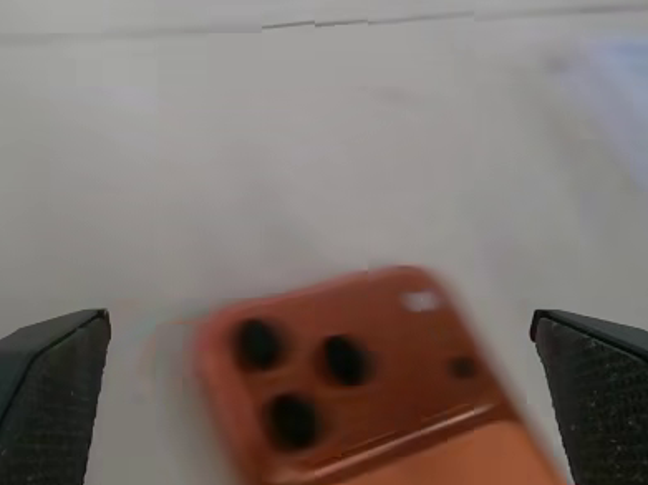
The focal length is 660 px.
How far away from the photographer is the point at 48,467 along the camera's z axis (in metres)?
0.071

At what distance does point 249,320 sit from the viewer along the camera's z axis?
0.145 metres

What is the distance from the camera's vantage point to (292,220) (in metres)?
0.184

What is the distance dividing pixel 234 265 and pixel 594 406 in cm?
10.0

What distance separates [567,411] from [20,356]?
7.4cm

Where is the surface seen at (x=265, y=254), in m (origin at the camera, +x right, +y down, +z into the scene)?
(-0.016, 0.003, 0.173)

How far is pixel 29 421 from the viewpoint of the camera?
66 millimetres

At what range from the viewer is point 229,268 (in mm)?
166

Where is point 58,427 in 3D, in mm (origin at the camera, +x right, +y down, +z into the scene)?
(-32, 22, 75)

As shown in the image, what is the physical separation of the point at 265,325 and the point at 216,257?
1.16 inches

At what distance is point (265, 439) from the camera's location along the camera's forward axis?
0.131m

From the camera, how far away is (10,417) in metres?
0.062

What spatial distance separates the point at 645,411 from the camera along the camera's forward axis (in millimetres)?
75

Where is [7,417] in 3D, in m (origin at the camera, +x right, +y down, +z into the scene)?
(-0.031, 0.017, 0.061)

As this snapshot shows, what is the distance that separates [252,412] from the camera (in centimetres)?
13.3
